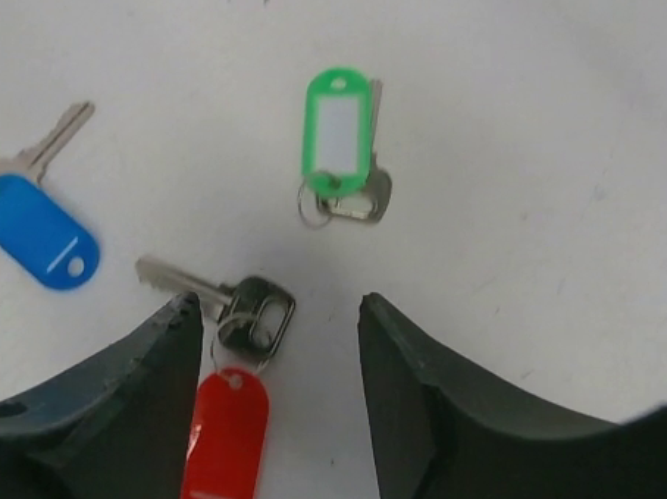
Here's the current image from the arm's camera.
Is the red key near (221, 446) more in the foreground than the green key near (340, 146)? (yes/no)
Answer: Yes
what is distance of the spot at pixel (376, 493) to the camera
Answer: 165 mm
How far away from the viewer does the blue key near (33, 229) sit?
Answer: 175 mm
The spot at pixel (113, 379) — depth?
Answer: 86 mm
